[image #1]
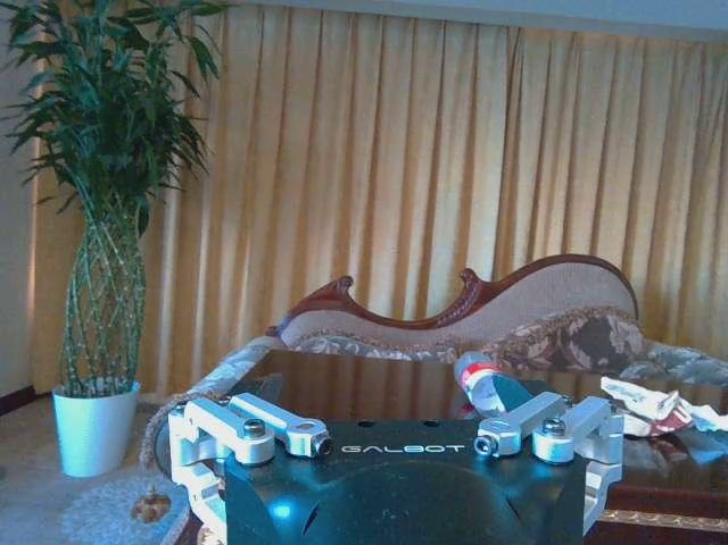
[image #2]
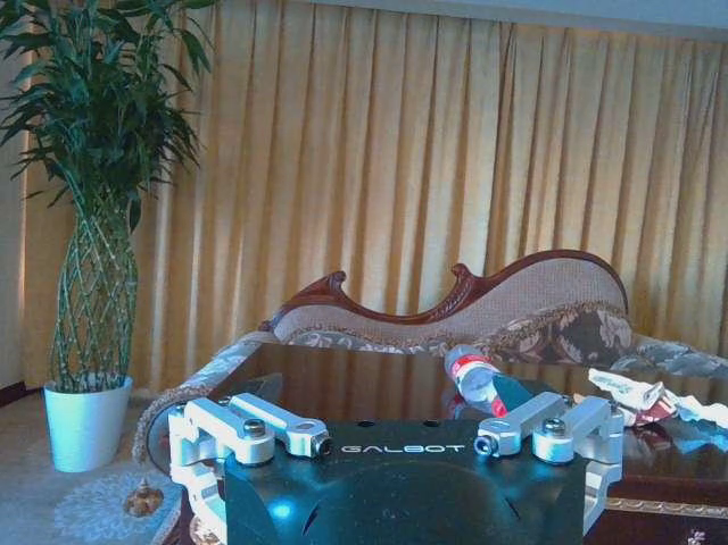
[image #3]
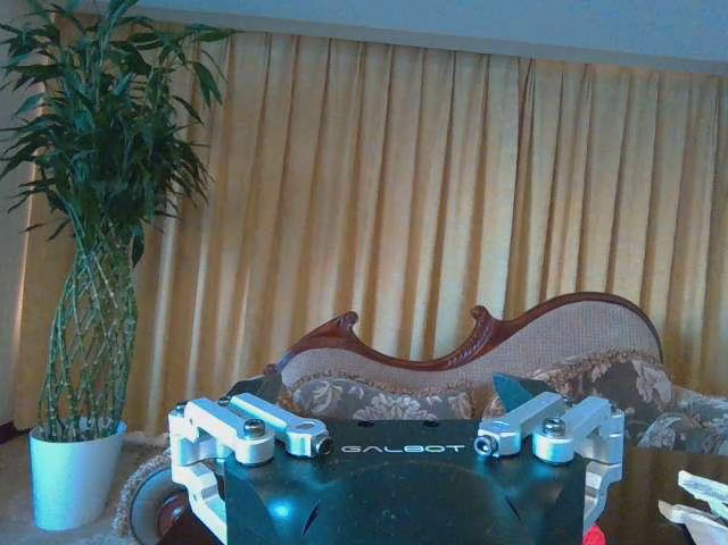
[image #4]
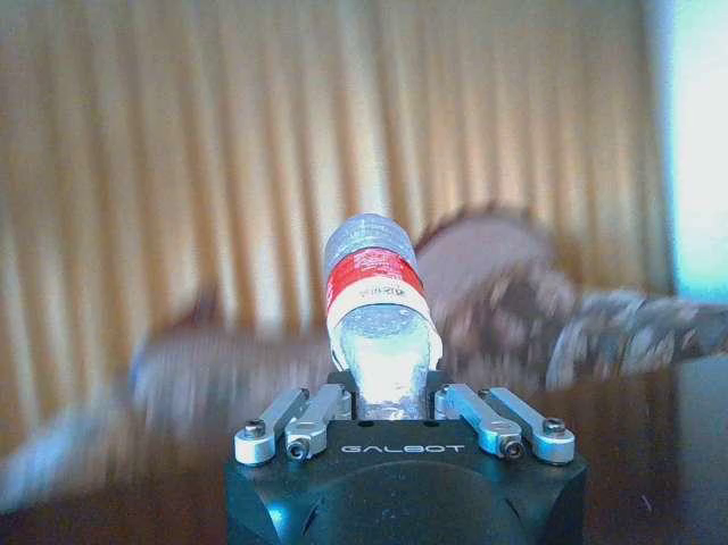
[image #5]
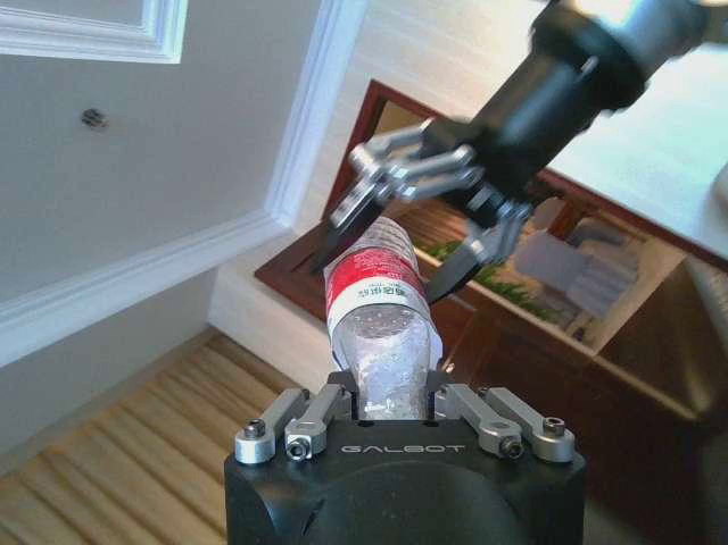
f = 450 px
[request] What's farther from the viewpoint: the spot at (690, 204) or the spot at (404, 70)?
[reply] the spot at (404, 70)
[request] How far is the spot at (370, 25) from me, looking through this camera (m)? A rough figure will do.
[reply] 2.0 m
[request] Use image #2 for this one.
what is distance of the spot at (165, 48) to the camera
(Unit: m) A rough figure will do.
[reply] 2.4 m
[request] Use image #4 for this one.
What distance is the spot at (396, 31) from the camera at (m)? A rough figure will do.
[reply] 1.8 m
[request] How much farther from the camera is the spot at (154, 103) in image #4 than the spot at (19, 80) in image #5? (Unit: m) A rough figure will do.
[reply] 0.5 m
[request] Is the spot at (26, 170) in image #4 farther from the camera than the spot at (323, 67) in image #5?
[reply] no
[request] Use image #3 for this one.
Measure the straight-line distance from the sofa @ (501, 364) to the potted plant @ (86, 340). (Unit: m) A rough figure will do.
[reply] 1.7 m
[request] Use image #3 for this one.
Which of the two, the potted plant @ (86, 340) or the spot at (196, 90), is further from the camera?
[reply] the spot at (196, 90)
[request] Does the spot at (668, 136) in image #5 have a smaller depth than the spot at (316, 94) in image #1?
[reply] yes
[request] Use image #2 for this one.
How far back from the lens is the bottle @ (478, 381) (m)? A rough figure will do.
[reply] 0.6 m
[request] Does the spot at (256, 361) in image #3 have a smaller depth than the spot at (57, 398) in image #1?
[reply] no
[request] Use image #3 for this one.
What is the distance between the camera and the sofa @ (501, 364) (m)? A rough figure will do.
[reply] 1.9 m
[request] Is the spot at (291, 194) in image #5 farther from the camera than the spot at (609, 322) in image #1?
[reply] yes
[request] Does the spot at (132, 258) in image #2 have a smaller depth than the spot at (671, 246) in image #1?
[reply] yes
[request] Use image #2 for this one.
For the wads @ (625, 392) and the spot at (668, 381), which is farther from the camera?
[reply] the spot at (668, 381)
